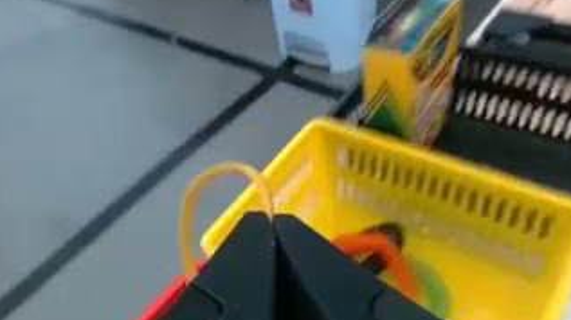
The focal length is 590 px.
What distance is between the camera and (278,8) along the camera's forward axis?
1.929 meters

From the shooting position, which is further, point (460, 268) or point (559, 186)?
point (559, 186)

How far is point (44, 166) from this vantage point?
6.347ft

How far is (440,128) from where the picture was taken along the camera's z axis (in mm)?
405

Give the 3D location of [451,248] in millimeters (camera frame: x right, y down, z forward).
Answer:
(91, 49, 338)

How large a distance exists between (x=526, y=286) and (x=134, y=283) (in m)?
1.358

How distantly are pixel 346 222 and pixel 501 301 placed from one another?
94mm

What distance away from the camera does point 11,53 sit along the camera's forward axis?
8.361 ft

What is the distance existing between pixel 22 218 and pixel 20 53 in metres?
1.096

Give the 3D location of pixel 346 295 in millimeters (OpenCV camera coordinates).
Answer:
(7, 17, 74)

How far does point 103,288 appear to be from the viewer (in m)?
1.532

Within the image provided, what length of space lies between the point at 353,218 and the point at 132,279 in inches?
51.06

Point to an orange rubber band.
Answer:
(218, 196)

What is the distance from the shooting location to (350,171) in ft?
1.161

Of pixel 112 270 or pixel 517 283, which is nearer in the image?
pixel 517 283

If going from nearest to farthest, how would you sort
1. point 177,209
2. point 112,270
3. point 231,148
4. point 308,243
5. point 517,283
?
1. point 308,243
2. point 517,283
3. point 112,270
4. point 177,209
5. point 231,148

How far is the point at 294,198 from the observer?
34.4 centimetres

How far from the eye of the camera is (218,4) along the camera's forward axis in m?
2.603
